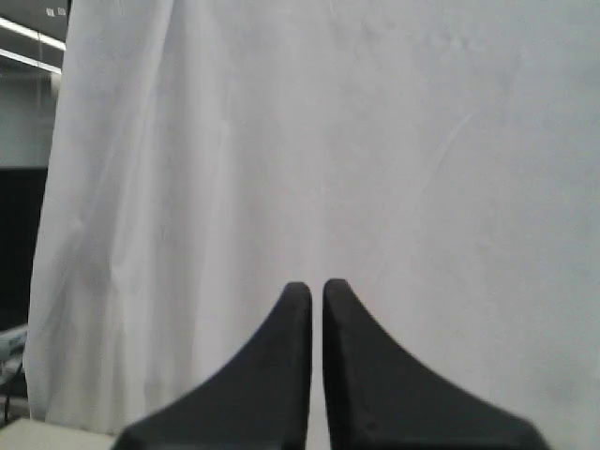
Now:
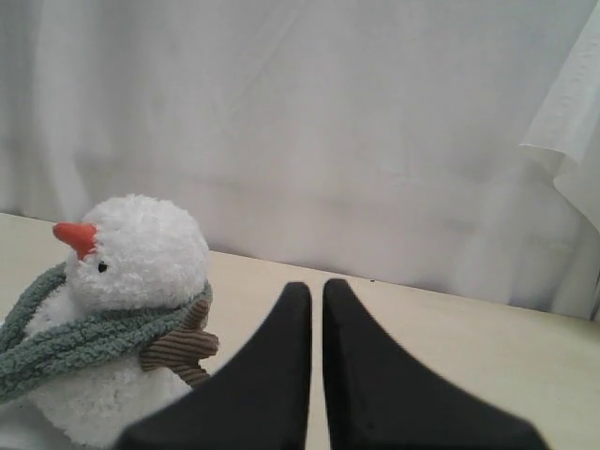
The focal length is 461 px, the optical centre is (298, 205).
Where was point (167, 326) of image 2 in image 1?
out of view
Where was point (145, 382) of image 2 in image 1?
out of view
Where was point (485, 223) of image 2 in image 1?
[571, 434]
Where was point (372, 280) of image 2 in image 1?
out of view
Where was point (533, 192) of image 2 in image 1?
out of view
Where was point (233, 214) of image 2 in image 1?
hidden
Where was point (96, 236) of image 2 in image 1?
out of view
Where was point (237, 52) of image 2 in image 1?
hidden
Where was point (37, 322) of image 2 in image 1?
out of view
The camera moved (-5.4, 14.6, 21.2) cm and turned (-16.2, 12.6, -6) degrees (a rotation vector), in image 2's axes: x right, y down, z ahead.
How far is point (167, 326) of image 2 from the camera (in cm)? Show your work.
In image 1: out of view, so can't triangulate
Depth by eye: about 32.1 cm
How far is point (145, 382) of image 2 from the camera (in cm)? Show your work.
In image 1: out of view, so can't triangulate
Depth by eye: about 32.6 cm
